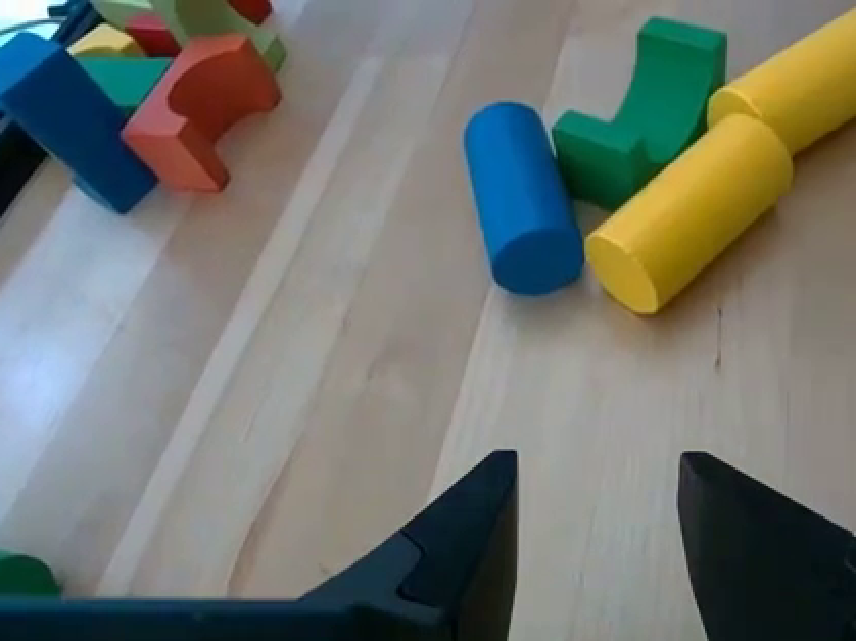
Q: If the image is revealed gradually from the bottom up, which of the red arch block near column 219, row 88 or the blue cylinder near column 524, row 203 appears first?
A: The blue cylinder.
Q: In a mirror-image copy of this picture, where would the red arch block near column 219, row 88 be relative to the green block near column 613, row 154: left or right?
A: Right.
Q: If the yellow cylinder near column 846, row 68 tows the red arch block near column 219, row 88 behind it, which way is the pair heading in the image, left or right?
A: Right.
Q: If something struck the yellow cylinder near column 846, row 68 on its right as seen in the photo, would the yellow cylinder near column 846, row 68 move toward the edge or the middle of the frame?
A: The middle.
